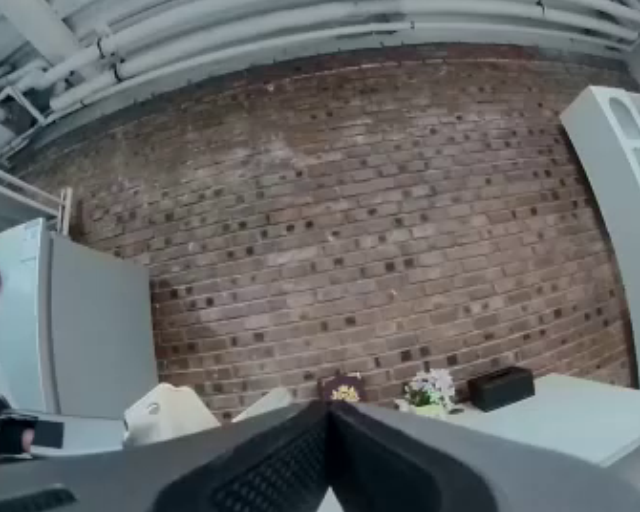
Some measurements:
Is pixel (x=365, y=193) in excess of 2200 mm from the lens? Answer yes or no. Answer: no
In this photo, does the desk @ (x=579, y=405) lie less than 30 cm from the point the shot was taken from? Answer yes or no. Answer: no
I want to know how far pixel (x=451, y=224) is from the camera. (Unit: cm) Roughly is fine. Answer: Its depth is about 113 cm.
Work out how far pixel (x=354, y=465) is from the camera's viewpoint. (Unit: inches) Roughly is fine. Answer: About 3 in.
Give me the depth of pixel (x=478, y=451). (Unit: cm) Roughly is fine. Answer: 6 cm, roughly.
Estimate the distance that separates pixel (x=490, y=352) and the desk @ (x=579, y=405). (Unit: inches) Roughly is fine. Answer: 16 in
